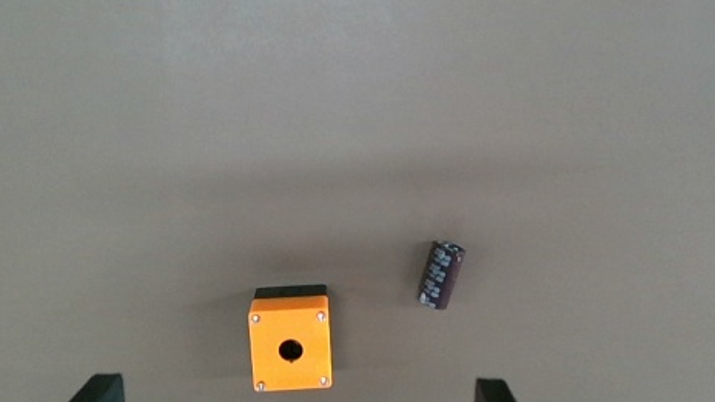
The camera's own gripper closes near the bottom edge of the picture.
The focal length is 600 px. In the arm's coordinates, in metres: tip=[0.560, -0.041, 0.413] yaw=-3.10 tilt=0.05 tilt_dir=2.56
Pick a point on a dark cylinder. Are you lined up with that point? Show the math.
Dark cylinder: pixel (446, 274)
Spot straight below the gripper: (312, 176)
Error right in the image ≈ 0.126 m
Error up in the image ≈ -0.093 m
Image right, in the arm's axes = (cos(yaw), sin(yaw)) = (cos(-3.10), sin(-3.10)) = (-0.999, -0.042)
Image up, in the arm's axes = (-sin(yaw), cos(yaw)) = (0.042, -0.999)
Move = error right × image right + error up × image up = 0.126 × (-0.999, -0.042) + (-0.093) × (0.042, -0.999) = (-0.130, 0.088) m
Target = tip + move = (0.560, -0.041) + (-0.130, 0.088) = (0.430, 0.047) m
Length of the move = √((-0.130)² + 0.088²) = 0.157 m
Lined up (within 0.02 m)? 0.157 ≥ 0.02, so no
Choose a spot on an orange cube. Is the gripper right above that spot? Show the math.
Orange cube: pixel (290, 347)
Spot straight below the gripper: (312, 176)
Error right in the image ≈ -0.022 m
Error up in the image ≈ -0.150 m
Image right, in the arm's axes = (cos(yaw), sin(yaw)) = (cos(-3.10), sin(-3.10)) = (-0.999, -0.042)
Image up, in the arm's axes = (-sin(yaw), cos(yaw)) = (0.042, -0.999)
Move = error right × image right + error up × image up = -0.022 × (-0.999, -0.042) + (-0.150) × (0.042, -0.999) = (0.016, 0.151) m
Target = tip + move = (0.560, -0.041) + (0.016, 0.151) = (0.576, 0.110) m
Length of the move = √(0.016² + 0.151²) = 0.152 m
Lined up (within 0.02 m)? 0.152 ≥ 0.02, so no
